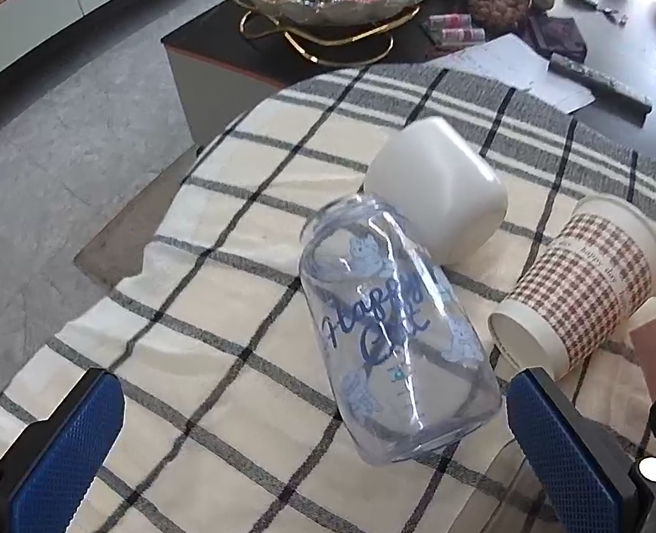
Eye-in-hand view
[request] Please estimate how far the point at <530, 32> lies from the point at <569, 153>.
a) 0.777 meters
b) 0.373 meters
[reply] b) 0.373 meters
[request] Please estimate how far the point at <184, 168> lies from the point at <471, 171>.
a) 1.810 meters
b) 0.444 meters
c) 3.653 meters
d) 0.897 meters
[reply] d) 0.897 meters
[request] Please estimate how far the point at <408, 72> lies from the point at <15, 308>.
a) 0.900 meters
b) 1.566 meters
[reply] a) 0.900 meters
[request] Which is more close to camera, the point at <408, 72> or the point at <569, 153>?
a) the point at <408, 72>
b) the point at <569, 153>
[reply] b) the point at <569, 153>
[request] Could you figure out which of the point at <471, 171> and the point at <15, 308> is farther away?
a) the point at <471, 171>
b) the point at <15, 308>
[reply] b) the point at <15, 308>
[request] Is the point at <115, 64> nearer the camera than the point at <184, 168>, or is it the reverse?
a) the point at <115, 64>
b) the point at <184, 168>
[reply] b) the point at <184, 168>
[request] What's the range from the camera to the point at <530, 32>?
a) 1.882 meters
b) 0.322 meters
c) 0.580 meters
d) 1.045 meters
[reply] c) 0.580 meters
